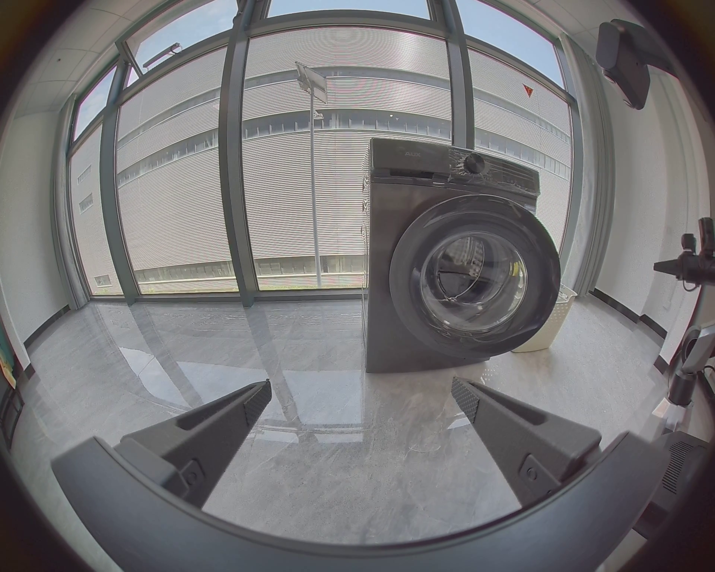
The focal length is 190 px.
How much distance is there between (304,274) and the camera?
4.549 ft

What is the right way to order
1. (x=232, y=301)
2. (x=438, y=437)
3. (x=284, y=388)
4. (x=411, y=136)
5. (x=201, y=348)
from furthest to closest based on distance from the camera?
1. (x=232, y=301)
2. (x=411, y=136)
3. (x=201, y=348)
4. (x=284, y=388)
5. (x=438, y=437)

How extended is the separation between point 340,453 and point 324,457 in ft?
0.157

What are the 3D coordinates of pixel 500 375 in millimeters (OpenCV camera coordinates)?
(655, 412, 699)

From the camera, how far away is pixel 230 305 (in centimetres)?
128.9

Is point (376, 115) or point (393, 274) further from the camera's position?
point (376, 115)

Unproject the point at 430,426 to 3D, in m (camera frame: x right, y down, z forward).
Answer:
(0.254, 0.483, 0.545)

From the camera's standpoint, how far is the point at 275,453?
45.4 centimetres

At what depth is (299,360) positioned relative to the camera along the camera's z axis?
84.4cm

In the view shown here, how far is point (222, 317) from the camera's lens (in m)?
1.151

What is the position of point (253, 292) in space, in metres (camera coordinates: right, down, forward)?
(-0.757, 0.050, 1.323)

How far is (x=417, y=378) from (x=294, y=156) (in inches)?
54.95

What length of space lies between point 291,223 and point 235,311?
73.0 cm

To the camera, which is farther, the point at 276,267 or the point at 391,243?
the point at 276,267

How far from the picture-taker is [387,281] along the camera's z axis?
58.7 centimetres

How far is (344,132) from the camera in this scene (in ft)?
3.273

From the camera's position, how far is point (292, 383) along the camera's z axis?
0.723m

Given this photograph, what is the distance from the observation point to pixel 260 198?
1.140 metres

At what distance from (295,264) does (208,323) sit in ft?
2.403

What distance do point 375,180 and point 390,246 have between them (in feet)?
0.609

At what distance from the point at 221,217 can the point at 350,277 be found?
1022mm

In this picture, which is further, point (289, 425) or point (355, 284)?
point (355, 284)

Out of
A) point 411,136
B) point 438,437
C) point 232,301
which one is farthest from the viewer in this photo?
point 232,301
